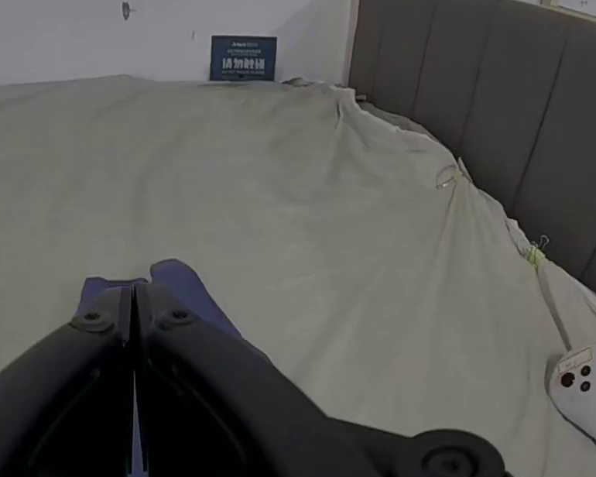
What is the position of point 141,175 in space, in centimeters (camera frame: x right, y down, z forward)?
(-22.2, -8.7, 59.9)

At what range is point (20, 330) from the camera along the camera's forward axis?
0.347 meters

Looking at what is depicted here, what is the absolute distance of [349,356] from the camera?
41.4cm

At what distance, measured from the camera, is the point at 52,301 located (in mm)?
385

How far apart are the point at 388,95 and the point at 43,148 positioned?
0.698 m

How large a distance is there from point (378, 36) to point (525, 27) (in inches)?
17.16

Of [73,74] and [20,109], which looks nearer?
[20,109]

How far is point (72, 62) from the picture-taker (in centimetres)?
91.2

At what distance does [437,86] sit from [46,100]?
0.775 metres

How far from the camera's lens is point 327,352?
413mm

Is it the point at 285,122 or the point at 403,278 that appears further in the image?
the point at 285,122

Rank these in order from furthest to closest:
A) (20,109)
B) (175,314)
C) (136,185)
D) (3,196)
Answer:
(20,109) > (136,185) > (3,196) > (175,314)

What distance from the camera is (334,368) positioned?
40.3cm

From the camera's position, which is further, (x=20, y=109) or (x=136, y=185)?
(x=20, y=109)

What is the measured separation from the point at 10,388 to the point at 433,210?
61.3cm

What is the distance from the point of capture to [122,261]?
453 millimetres

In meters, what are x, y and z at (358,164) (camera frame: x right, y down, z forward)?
(0.099, -0.113, 0.714)

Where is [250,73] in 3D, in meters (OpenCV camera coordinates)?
(-0.115, -0.427, 1.098)

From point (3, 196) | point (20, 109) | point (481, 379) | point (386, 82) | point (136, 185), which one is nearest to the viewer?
point (481, 379)

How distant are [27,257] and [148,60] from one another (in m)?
0.741

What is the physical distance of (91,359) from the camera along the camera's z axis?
7.6 centimetres

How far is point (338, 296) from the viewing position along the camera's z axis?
1.552 feet

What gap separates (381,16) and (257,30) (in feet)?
1.093
